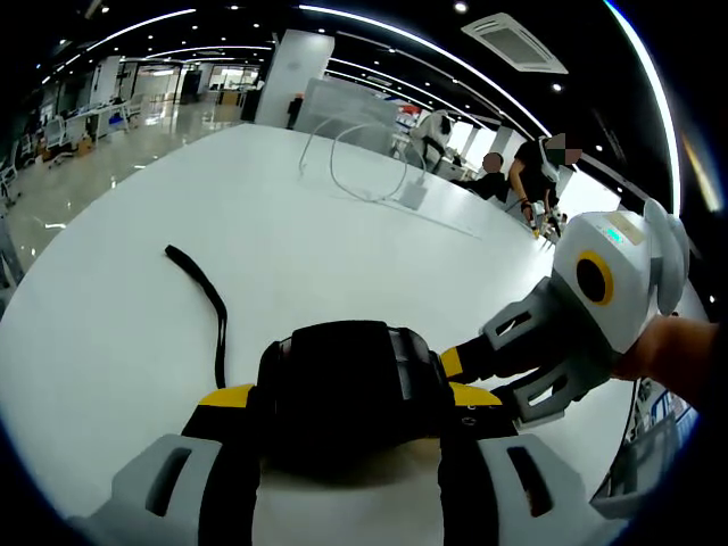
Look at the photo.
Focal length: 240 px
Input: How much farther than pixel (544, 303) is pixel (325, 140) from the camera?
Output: The camera's distance to pixel (325, 140) is greater than its distance to pixel (544, 303) by 718 mm.
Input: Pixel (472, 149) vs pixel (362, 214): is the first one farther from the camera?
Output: yes
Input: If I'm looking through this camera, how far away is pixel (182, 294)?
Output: From the lens, pixel (182, 294) is about 157 mm away.
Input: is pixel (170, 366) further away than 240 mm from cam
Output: no
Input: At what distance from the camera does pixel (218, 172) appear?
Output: Judging by eye, pixel (218, 172) is 345 mm from the camera.
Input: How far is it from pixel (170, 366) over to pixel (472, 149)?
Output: A string stretched from pixel (170, 366) to pixel (472, 149) would measure 6634 mm.
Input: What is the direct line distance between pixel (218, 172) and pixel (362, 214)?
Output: The straight-line distance between pixel (218, 172) and pixel (362, 214) is 269 mm.
